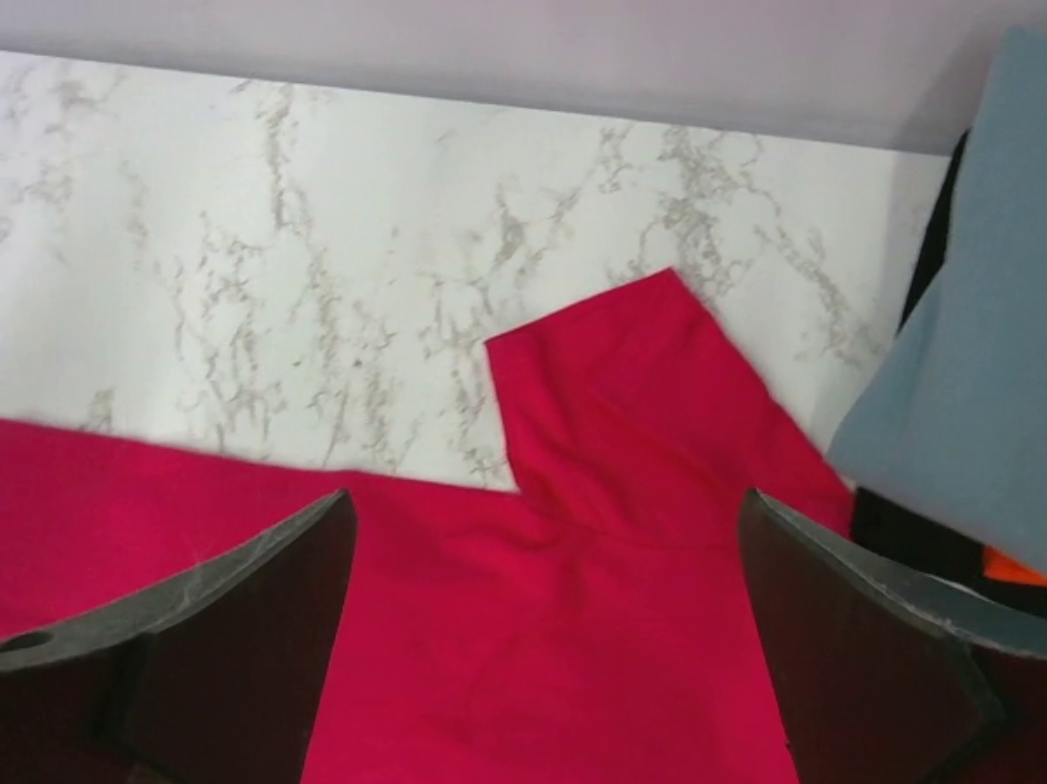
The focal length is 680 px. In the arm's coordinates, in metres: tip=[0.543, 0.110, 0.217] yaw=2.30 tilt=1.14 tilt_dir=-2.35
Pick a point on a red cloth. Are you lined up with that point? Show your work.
Red cloth: at (546, 668)
Spot straight below the gripper: (602, 565)
Error right in the image ≈ -0.028 m
Error up in the image ≈ -0.048 m
Image right, in the arm's axes = (cos(yaw), sin(yaw)) = (cos(2.30), sin(2.30)) = (-0.666, 0.746)
Image up, in the arm's axes = (-sin(yaw), cos(yaw)) = (-0.746, -0.666)
Move = error right · image right + error up · image up = -0.028 · (-0.666, 0.746) + (-0.048) · (-0.746, -0.666) = (0.054, 0.011) m
New position = tip + move = (0.543, 0.110) + (0.054, 0.011) = (0.597, 0.121) m
Distance to move = √(0.054² + 0.011²) = 0.055 m
Lined up (within 0.02 m)? 0.055 ≥ 0.02, so no
